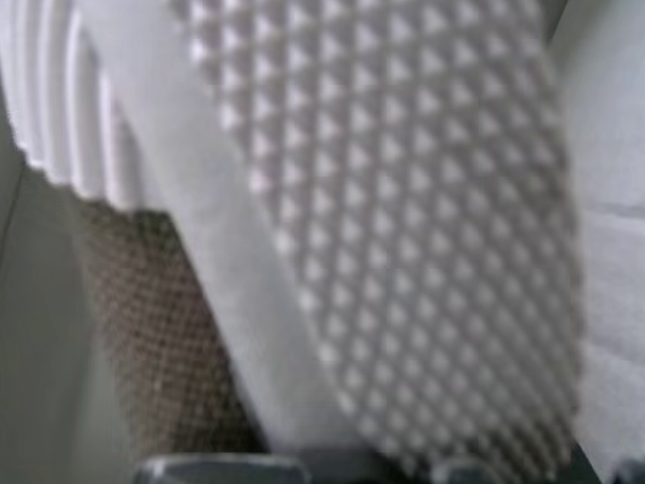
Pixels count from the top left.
Operator: What distance separates the spot at <28, 42> from the lighter grey studded sole at <379, 161>?
Robot: About 0.040 metres.
Operator: The lighter grey studded sole at <379, 161> is how far from the camera?
Robot: About 0.053 metres.
Operator: Please report the distance between the lens and the spot at <517, 180>.
Robot: About 0.055 metres.
